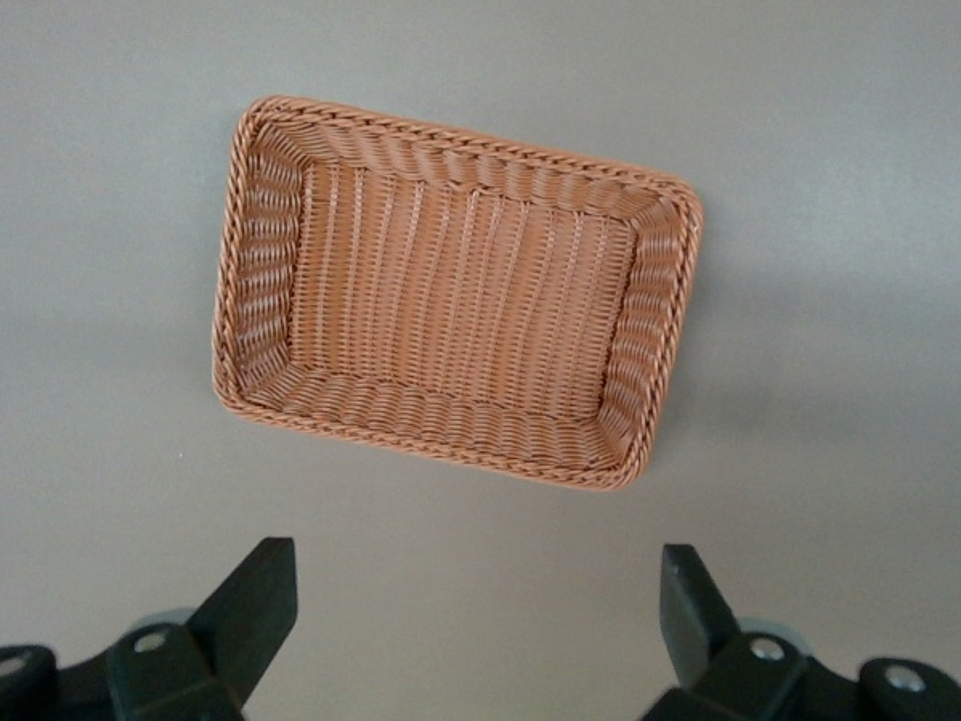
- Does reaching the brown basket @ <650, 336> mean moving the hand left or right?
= right
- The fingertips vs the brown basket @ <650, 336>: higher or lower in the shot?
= Lower
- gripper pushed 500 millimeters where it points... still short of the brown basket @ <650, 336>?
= No
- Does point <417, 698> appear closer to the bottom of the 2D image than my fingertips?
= Yes
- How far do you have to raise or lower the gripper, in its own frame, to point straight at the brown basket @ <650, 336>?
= Up 39 millimeters
